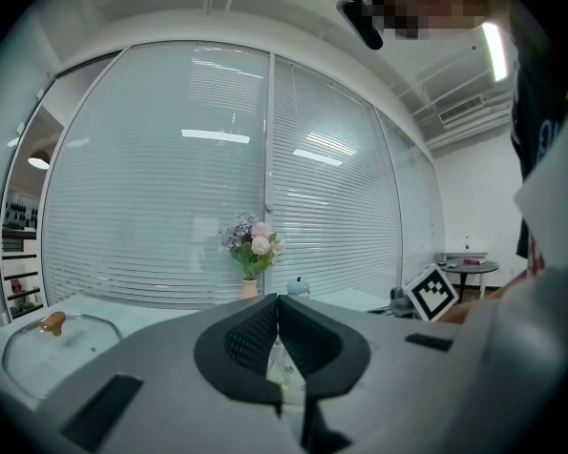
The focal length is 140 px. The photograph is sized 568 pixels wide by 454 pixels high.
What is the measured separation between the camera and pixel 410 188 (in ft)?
3.791

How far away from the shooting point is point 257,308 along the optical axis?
0.084 metres

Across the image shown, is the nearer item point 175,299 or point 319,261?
point 175,299

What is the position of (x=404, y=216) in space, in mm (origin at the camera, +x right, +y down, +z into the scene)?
(1014, -89, 1022)

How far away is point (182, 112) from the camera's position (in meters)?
0.440

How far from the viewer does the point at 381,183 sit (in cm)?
92.2

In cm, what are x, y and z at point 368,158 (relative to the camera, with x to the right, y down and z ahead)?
(61.0, -48.4, 89.3)

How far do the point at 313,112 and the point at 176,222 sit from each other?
3.071 feet

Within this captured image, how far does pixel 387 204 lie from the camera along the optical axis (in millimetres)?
926

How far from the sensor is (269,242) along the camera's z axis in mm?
370

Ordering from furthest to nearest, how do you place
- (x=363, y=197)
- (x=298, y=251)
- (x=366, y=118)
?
(x=366, y=118), (x=363, y=197), (x=298, y=251)

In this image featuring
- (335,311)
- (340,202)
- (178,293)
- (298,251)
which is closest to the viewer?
(335,311)

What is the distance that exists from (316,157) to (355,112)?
75.9 cm

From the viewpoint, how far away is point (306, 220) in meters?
0.637

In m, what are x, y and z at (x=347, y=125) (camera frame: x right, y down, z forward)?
(0.458, -0.715, 0.849)

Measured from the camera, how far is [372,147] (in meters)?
0.939

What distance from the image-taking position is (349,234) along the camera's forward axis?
2.424ft

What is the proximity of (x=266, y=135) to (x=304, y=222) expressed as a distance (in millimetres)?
428

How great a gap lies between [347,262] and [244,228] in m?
0.588

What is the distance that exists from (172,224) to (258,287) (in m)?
0.393

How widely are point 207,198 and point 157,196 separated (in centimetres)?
18.5

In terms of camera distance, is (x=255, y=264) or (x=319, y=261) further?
(x=319, y=261)

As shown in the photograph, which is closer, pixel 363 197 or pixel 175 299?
pixel 175 299
